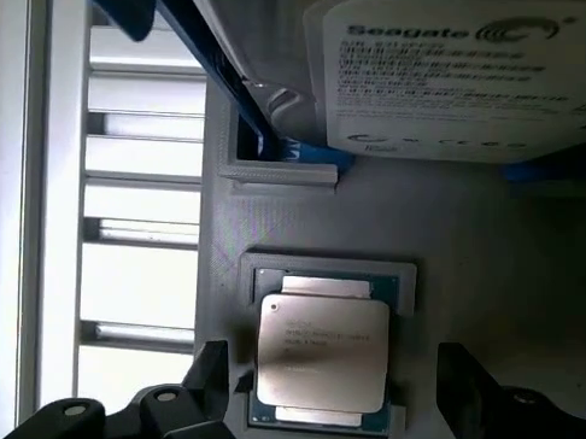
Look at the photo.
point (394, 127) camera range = 10.0 cm
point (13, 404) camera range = 18.3 cm
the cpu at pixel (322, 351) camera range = 15.3 cm
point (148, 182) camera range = 17.7 cm
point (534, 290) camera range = 16.1 cm
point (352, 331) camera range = 15.2 cm
